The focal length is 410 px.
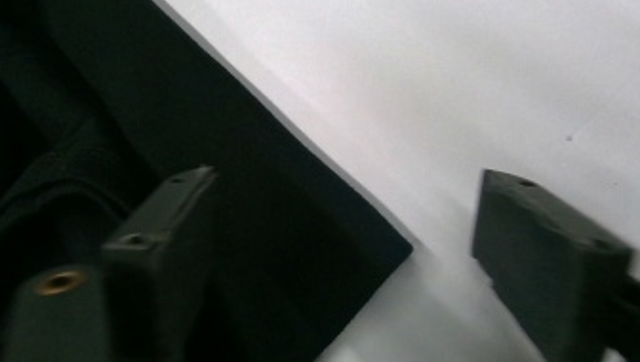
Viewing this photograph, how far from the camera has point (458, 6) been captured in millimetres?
133

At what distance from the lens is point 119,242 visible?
0.215 ft

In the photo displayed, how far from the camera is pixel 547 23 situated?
12.4 centimetres

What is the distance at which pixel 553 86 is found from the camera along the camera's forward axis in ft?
0.39

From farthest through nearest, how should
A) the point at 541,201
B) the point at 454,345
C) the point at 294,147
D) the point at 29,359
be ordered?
the point at 294,147 → the point at 454,345 → the point at 541,201 → the point at 29,359

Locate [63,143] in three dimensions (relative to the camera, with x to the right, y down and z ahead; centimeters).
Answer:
(-8.2, -1.2, 12.8)

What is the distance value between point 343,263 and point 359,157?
0.106 ft

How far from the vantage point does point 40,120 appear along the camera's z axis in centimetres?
13.4

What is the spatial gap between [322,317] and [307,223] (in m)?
0.03

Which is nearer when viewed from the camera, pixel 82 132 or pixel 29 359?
pixel 29 359

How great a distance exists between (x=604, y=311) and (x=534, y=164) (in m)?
0.06

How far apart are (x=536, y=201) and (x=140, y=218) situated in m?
0.07

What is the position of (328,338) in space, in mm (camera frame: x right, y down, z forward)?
(2, 41, 111)

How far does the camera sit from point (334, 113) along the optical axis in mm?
132

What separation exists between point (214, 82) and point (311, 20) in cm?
4.1

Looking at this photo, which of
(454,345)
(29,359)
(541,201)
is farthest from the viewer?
(454,345)

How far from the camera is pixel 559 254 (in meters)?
0.07

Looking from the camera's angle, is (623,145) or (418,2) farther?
(418,2)

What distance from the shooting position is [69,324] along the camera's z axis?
54mm

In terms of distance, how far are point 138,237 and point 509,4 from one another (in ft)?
0.41

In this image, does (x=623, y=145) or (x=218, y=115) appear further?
(x=218, y=115)

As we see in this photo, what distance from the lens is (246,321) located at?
115 mm

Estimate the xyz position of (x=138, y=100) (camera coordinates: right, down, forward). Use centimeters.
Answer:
(-6.5, -2.9, 14.4)
